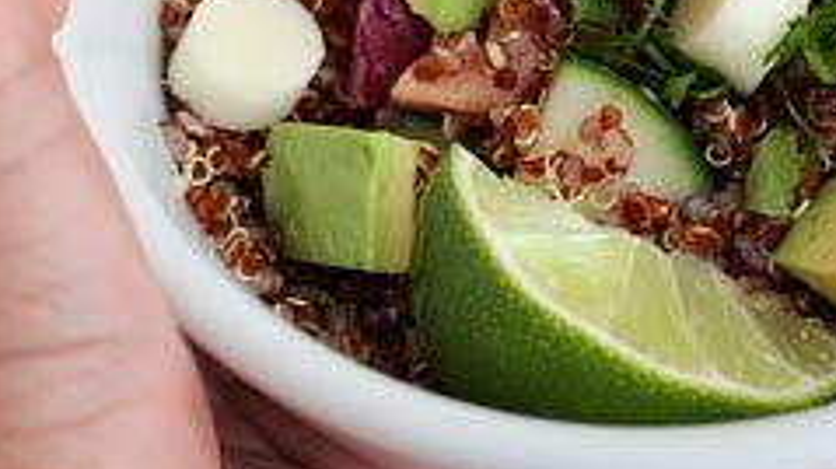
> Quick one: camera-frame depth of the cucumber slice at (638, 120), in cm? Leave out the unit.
42.6
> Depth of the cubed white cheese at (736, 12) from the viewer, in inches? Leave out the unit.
16.8
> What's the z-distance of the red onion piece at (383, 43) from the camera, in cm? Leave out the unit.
43.5
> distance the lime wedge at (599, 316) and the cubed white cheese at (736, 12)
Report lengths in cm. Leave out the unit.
4.7
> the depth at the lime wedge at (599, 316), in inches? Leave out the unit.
16.0
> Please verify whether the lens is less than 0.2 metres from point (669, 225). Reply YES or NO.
NO
